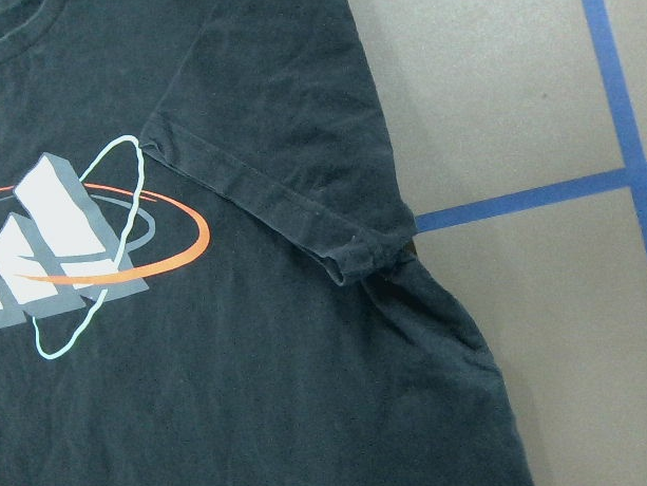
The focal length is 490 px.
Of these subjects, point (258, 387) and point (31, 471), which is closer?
point (258, 387)

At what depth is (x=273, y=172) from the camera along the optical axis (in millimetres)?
285

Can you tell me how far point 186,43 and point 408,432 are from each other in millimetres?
275

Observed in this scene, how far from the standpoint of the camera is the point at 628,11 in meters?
0.252

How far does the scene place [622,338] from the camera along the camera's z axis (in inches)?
9.73

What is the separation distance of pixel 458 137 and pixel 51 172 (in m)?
0.278

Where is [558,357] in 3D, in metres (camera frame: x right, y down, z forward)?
(0.123, 0.060, 0.255)

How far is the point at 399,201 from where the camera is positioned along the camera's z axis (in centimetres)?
24.8

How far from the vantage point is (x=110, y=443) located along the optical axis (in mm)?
323

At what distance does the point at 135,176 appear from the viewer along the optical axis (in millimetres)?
327

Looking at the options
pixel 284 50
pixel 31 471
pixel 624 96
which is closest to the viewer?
pixel 624 96

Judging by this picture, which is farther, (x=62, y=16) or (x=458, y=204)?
(x=62, y=16)

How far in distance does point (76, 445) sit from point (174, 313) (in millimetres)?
118

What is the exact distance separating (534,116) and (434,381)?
0.499 ft

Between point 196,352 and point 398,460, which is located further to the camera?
point 196,352

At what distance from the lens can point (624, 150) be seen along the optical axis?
0.250 m

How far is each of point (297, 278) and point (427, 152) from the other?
0.345ft

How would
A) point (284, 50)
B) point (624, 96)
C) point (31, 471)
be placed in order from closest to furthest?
point (624, 96) → point (284, 50) → point (31, 471)

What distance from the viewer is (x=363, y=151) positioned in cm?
25.8

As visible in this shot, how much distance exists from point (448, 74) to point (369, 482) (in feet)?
0.766

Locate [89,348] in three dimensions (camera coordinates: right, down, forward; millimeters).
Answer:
(-158, 71, 331)

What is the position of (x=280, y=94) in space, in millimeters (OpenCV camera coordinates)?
(-25, -87, 287)

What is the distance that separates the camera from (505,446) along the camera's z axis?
0.250 metres
